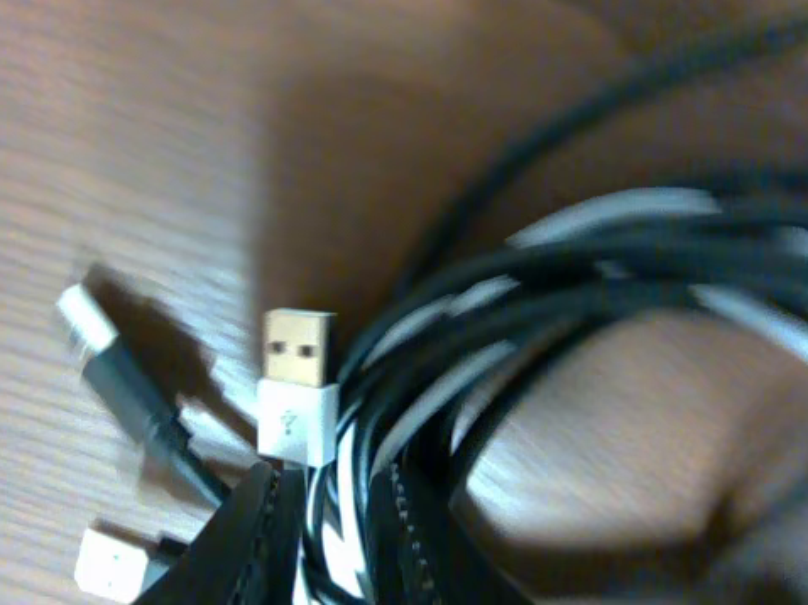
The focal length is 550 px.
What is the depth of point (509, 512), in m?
0.110
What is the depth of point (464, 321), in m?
0.089
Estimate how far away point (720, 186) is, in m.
0.089
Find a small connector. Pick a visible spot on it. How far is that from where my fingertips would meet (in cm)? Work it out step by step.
Where the fingertips would meet: pixel (329, 496), depth ≈ 9.5 cm
Small connector: pixel (294, 394), depth ≈ 9.3 cm
Ahead = object depth - fingertip depth = 9.3 - 9.5 = -0.2 cm
Right of the fingertips ≈ -0.6 cm
Down from the fingertips ≈ -1.8 cm
Straight-line distance = sqrt(ahead^2 + right^2 + down^2) = sqrt((-0.2)^2 + (-0.6)^2 + (-1.8)^2) = 1.9 cm
